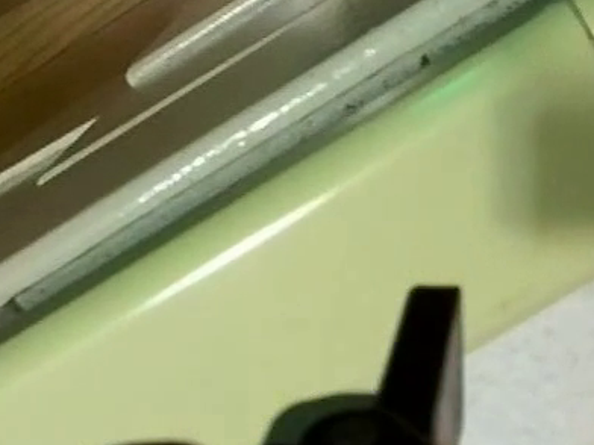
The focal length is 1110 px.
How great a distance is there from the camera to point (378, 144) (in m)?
0.224

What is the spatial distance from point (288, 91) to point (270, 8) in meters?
0.251

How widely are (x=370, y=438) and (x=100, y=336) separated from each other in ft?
0.449

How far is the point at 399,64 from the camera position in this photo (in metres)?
0.305

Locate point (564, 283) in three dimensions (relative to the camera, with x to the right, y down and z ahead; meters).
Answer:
(0.055, 0.013, 0.227)

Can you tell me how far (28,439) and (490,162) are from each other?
0.378 feet

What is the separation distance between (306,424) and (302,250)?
11.3 centimetres

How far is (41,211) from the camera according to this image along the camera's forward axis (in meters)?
0.438

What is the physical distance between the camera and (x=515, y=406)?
245 millimetres

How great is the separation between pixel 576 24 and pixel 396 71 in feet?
0.326

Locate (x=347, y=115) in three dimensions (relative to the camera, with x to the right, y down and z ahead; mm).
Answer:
(11, -23, 243)

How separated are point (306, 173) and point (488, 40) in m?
0.046

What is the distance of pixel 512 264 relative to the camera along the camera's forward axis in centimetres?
22.7

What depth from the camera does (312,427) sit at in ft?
0.388

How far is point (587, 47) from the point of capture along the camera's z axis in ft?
0.686

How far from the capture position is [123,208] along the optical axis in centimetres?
33.4

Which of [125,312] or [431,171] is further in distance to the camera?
[125,312]

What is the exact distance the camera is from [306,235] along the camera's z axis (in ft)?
0.755

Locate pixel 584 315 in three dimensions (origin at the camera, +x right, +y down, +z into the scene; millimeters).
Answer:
(62, 20, 235)
